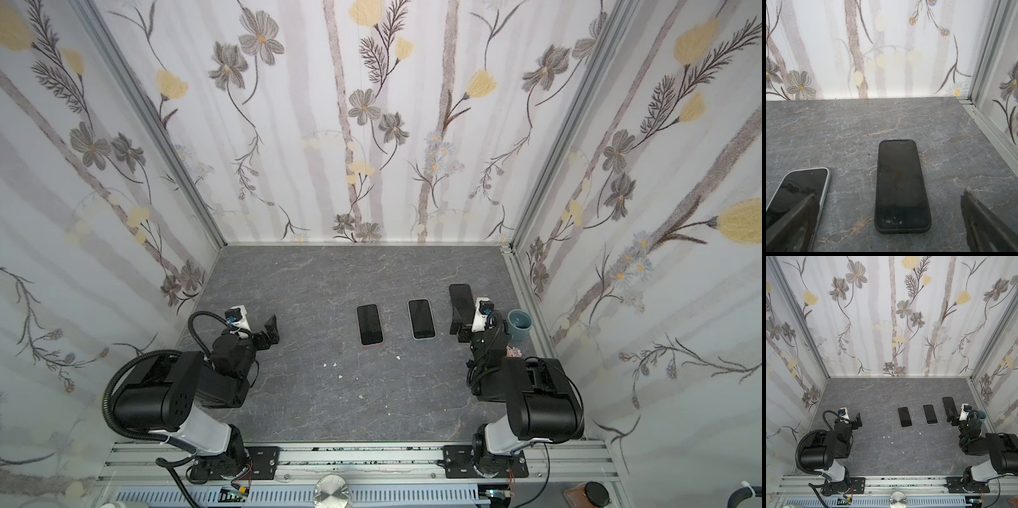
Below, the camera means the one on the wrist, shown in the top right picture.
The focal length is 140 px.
from the fingertips, is the black slab at (902, 187) under 0.08 m away

Nope

